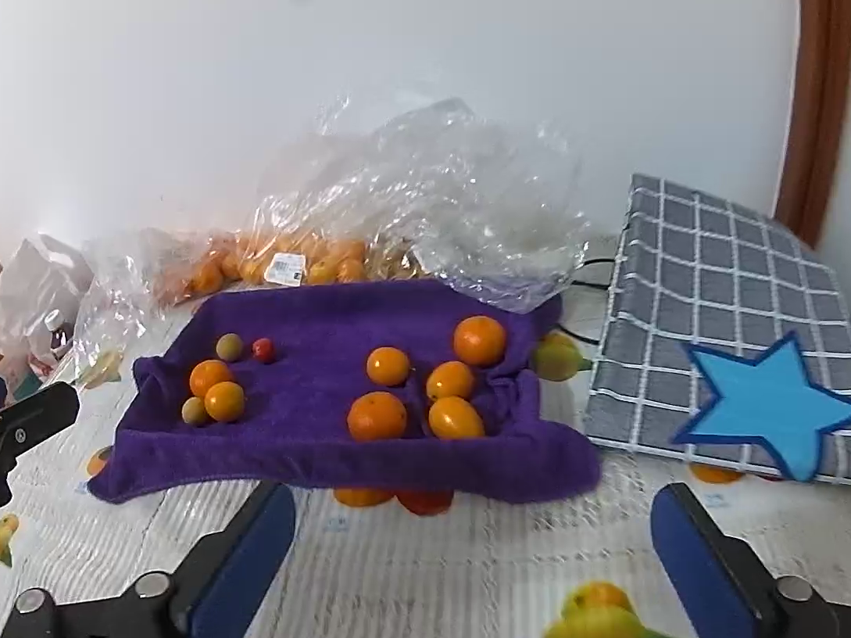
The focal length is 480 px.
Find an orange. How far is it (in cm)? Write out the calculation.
Pixel: (479, 339)
Endpoints: (453, 337), (505, 343)
Apparent size = √((505 - 453)² + (343 - 337)²) = 52 px
Real size ≈ 4.2 cm
Distance from the camera = focal length × real size / apparent size = 480 × 4.2 / 52 = 38.8 cm
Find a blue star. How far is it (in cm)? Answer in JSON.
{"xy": [766, 403], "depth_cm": 31.1}
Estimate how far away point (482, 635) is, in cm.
22.6
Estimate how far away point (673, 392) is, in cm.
33.5
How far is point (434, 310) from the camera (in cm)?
45.3
